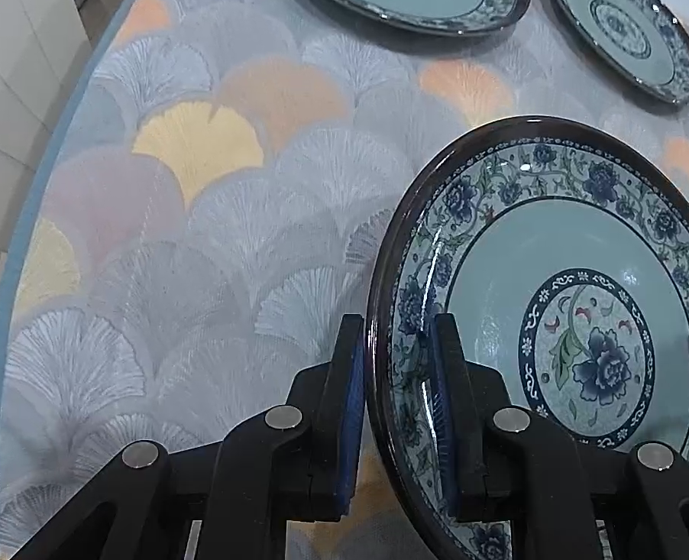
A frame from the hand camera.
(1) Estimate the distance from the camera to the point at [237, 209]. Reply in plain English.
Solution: Around 18.2 cm.
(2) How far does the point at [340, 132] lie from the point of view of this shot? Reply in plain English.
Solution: Estimated at 20.3 cm.
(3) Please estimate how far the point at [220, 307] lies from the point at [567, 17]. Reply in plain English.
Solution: Just about 29.0 cm.
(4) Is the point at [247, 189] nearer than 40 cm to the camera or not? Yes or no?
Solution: Yes
